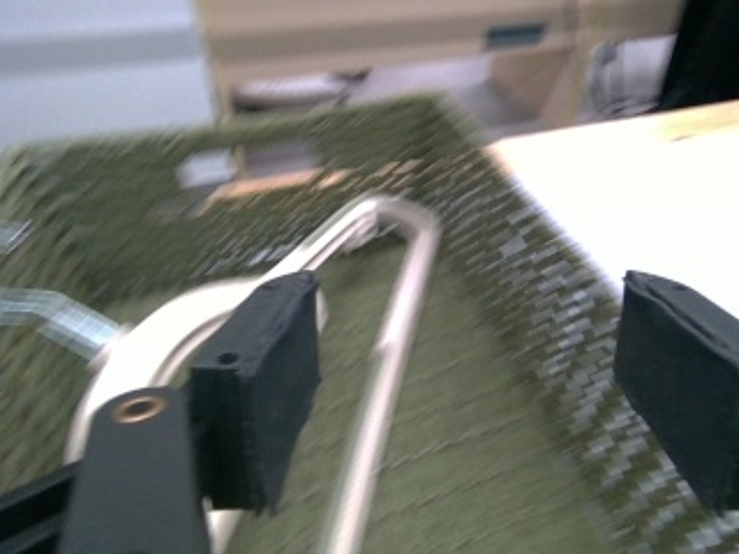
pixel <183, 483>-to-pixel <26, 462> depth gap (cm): 18
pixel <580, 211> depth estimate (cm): 44
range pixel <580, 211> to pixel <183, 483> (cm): 44
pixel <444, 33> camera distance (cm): 145
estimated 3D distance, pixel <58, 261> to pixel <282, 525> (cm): 20
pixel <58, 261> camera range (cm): 31
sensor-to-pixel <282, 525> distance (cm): 25
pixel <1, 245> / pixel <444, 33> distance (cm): 144
